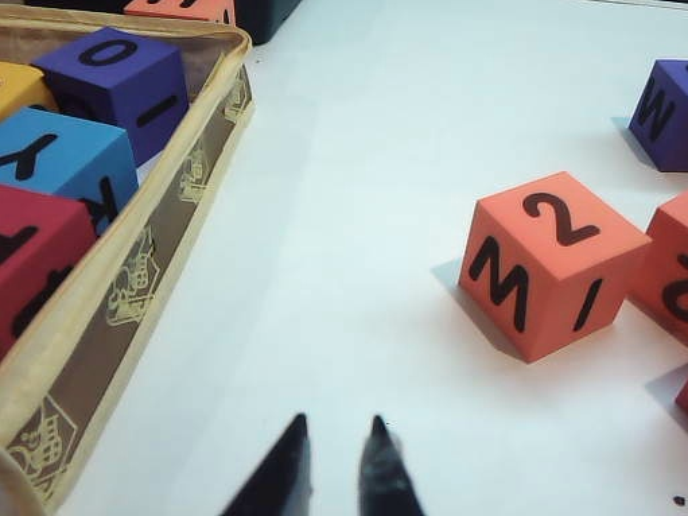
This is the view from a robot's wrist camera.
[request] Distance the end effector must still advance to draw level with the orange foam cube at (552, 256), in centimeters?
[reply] Estimated 12.5 centimeters.
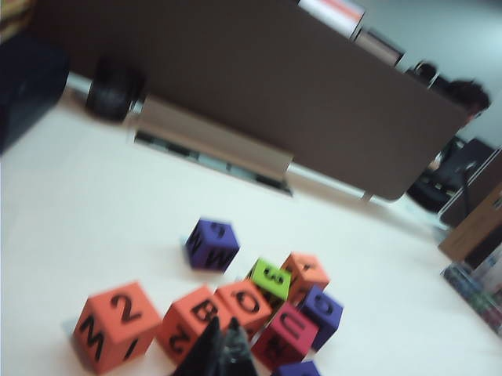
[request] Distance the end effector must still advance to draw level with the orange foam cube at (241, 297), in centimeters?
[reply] Estimated 23.4 centimeters.
